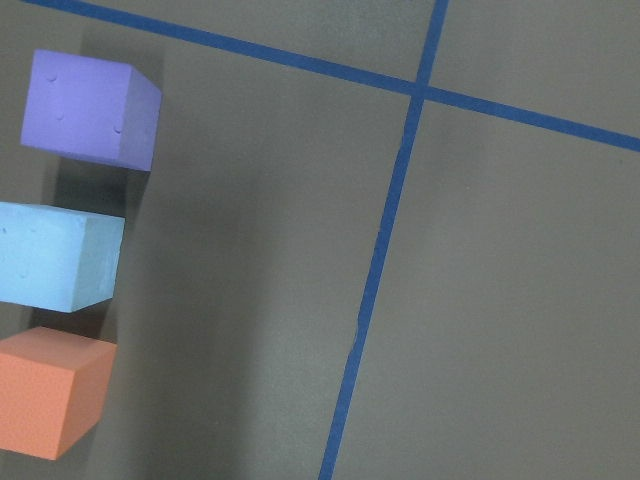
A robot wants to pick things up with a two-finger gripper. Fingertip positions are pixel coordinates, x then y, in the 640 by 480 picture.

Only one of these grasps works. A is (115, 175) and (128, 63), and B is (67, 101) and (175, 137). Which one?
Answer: A

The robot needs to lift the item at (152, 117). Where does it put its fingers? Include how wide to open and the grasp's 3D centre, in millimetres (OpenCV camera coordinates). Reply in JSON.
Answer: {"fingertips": [[64, 170], [107, 57]], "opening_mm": 83, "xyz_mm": [-161, -86, 317]}

